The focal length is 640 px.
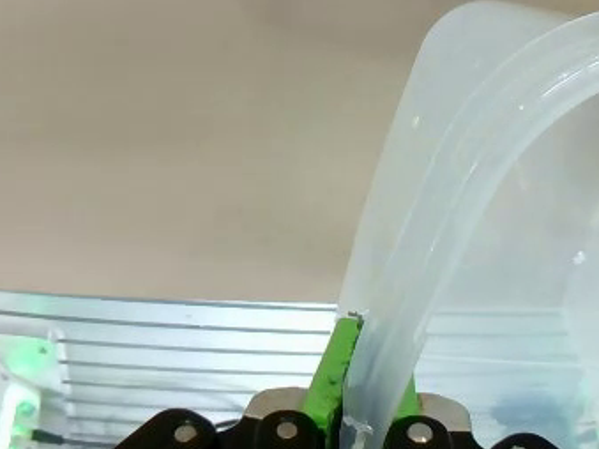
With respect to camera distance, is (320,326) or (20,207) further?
(320,326)

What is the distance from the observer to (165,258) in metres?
0.375

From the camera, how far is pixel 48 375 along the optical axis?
61.2 cm

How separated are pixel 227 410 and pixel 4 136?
0.432 meters

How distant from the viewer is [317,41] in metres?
0.311

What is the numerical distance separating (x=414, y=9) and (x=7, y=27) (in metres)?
0.205

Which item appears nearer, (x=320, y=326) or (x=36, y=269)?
(x=36, y=269)

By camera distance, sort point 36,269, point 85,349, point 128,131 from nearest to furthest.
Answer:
1. point 128,131
2. point 36,269
3. point 85,349

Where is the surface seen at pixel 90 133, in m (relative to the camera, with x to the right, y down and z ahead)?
(-0.111, -0.047, 0.325)

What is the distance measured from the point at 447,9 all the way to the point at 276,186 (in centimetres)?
13.3

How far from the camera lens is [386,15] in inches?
12.03

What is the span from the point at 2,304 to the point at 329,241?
1.175ft

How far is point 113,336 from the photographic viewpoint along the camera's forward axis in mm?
595

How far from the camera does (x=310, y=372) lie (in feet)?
2.113

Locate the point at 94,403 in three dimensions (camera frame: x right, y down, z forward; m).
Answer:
(-0.219, 0.191, 0.641)

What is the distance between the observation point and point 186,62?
31.0 centimetres

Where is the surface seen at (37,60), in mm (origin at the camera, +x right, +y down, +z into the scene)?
(-133, -82, 300)

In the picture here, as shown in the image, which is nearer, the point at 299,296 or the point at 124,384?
the point at 299,296

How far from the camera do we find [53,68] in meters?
0.303

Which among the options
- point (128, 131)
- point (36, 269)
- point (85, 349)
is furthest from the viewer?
point (85, 349)

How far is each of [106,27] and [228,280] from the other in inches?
6.63

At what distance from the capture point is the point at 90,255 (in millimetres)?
368

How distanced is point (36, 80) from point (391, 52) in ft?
0.603
